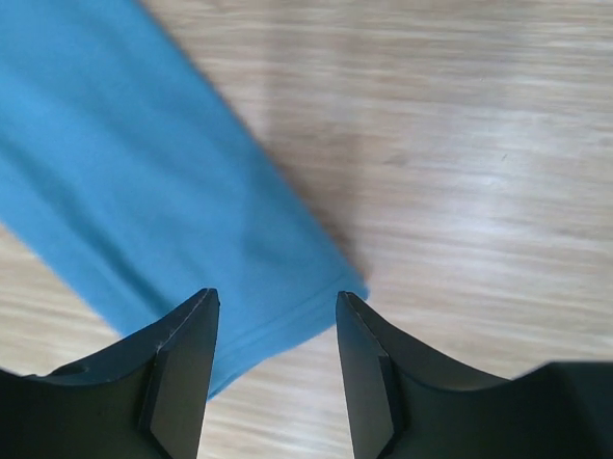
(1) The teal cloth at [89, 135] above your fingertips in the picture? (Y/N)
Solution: Y
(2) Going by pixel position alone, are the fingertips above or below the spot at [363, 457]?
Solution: above
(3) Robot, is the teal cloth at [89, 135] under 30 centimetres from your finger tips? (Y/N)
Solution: Y
